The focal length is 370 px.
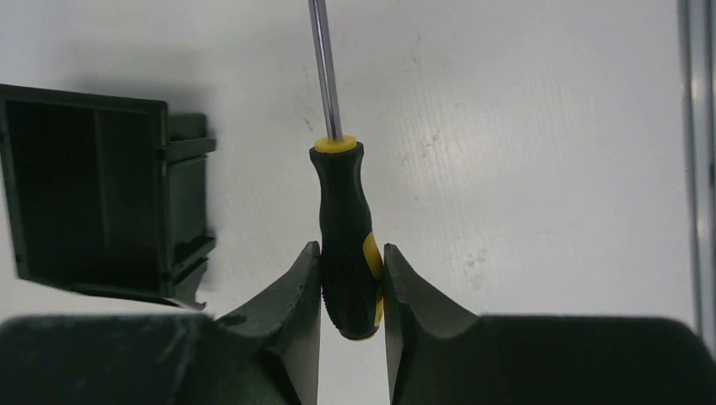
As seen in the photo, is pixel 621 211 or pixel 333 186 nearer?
pixel 333 186

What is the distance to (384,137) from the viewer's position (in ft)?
0.999

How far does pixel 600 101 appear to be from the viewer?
287 millimetres

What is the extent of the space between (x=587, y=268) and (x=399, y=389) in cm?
30.4

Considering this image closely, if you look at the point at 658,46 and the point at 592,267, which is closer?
the point at 658,46

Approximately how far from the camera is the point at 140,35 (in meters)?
0.298

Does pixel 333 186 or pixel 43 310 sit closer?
pixel 333 186

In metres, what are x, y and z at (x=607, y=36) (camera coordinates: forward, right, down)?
(0.276, 0.192, -0.130)

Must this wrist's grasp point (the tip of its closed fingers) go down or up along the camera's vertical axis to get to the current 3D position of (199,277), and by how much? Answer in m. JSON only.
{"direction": "down", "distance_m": 0.045}

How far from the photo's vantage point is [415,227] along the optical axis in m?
0.321

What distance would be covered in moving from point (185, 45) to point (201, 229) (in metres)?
0.155

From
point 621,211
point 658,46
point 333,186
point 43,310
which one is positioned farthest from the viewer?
point 43,310

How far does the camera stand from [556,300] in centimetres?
33.0

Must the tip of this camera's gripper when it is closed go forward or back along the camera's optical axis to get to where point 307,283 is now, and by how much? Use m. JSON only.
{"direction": "back", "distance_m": 0.049}

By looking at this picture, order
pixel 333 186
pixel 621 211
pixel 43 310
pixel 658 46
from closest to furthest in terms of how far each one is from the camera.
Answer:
pixel 333 186
pixel 658 46
pixel 621 211
pixel 43 310

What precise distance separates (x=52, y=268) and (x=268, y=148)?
0.195 m

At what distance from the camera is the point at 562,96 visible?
0.944ft

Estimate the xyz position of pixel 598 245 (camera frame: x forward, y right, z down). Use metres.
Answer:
(0.315, 0.210, 0.035)

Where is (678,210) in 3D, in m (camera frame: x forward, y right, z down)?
(0.303, 0.271, 0.004)

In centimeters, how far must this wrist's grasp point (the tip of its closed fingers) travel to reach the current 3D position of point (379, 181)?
17.0

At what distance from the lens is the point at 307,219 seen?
32.7 cm

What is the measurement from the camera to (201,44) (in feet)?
0.973

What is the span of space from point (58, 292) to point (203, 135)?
23.6 cm

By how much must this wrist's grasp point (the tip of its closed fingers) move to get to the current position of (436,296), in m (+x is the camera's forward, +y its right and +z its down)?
(-0.060, 0.021, 0.005)

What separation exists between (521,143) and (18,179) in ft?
1.242

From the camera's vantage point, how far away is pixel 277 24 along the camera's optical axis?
0.289 metres

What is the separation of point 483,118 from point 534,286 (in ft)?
0.521
